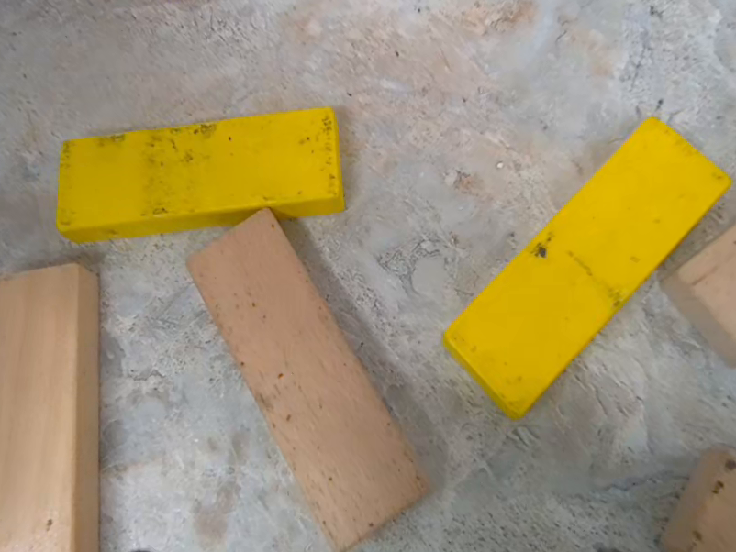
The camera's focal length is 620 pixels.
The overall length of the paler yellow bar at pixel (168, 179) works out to 9.2 centimeters.
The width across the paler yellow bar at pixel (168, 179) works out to 3.1 centimeters.
